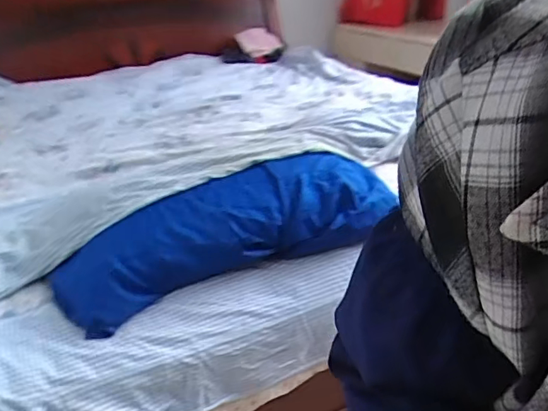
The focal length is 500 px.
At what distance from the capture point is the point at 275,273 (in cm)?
106.5

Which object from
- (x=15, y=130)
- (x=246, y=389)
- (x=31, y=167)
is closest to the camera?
(x=246, y=389)

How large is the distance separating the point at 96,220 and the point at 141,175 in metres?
0.165

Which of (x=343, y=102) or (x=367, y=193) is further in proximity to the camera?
(x=343, y=102)

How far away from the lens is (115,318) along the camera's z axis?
94.2 cm

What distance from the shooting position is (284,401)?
1.151 m

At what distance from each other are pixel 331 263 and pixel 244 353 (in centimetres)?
27.2

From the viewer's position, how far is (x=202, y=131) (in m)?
1.614

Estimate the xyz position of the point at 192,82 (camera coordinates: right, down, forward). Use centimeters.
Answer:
(-33.1, -49.9, 203.1)

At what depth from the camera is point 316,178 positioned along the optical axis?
1.127m

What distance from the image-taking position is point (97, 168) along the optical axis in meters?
1.412

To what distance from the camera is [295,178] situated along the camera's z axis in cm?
111.7

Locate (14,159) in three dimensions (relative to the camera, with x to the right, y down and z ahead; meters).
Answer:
(-0.795, -0.142, 1.532)

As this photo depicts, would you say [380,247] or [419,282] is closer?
[419,282]

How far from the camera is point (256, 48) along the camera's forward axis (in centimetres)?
271.5

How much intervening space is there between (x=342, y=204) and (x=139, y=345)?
503 millimetres

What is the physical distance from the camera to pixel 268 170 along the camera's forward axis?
1124 millimetres

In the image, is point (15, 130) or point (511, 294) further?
point (15, 130)

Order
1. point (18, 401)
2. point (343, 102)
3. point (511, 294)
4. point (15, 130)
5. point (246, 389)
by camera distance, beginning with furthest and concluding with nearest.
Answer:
1. point (343, 102)
2. point (15, 130)
3. point (246, 389)
4. point (18, 401)
5. point (511, 294)

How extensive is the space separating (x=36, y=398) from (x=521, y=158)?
877 millimetres

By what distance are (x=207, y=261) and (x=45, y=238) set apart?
14.20 inches

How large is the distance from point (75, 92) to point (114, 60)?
0.413m

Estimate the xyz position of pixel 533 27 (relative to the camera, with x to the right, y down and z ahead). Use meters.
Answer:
(0.101, -0.069, 0.194)
